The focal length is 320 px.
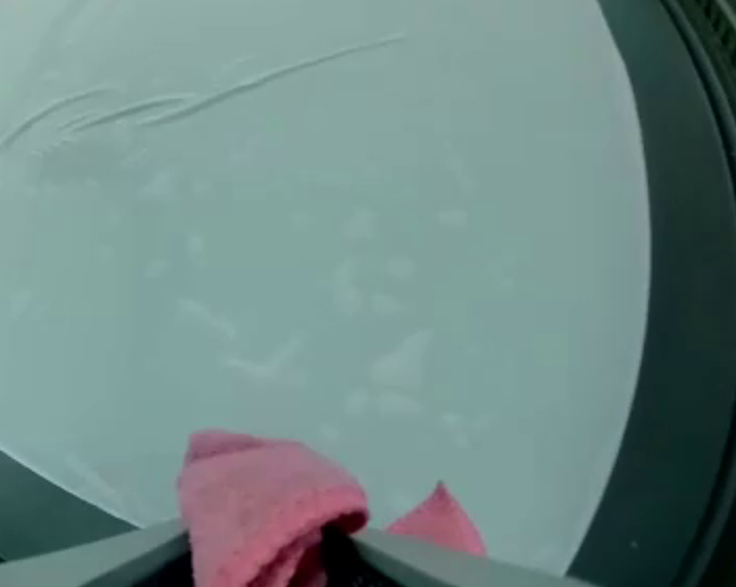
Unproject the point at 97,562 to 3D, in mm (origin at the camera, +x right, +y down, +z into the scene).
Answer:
(-59, 62, 38)

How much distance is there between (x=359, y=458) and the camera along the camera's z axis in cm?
10.9

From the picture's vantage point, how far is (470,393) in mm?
120

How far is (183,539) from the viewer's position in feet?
0.19

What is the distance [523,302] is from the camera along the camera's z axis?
0.431ft

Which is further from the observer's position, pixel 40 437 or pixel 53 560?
pixel 40 437

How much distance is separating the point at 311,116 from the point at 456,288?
0.10m

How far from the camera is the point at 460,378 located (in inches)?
4.76

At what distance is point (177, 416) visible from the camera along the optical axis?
0.10 meters

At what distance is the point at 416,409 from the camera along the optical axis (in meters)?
0.12

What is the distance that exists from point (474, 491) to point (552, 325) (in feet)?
0.24

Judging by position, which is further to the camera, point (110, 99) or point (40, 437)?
point (110, 99)

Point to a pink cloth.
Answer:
(263, 552)

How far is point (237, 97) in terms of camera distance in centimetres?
13.6

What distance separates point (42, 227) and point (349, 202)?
0.15 metres

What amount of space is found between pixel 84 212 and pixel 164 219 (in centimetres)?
4.6

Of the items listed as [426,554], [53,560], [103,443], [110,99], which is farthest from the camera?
[110,99]

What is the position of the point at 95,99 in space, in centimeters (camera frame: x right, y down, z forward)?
(-13.9, -12.1, 12.7)
